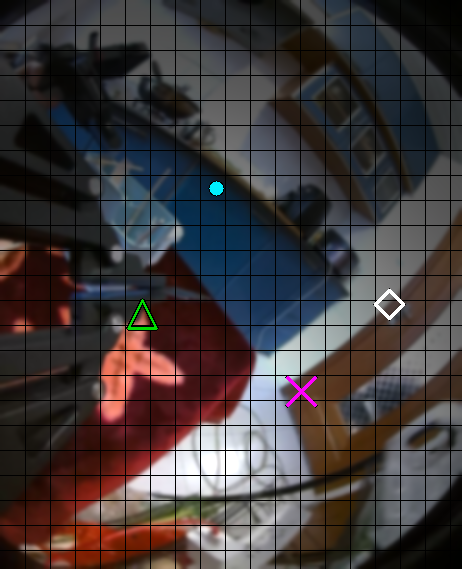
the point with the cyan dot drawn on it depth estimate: 77.2 cm.
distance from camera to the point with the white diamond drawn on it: 102.0 cm.
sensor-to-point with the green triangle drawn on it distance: 31.0 cm.
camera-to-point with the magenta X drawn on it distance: 128.3 cm.
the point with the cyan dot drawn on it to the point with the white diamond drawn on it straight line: 119.9 cm.
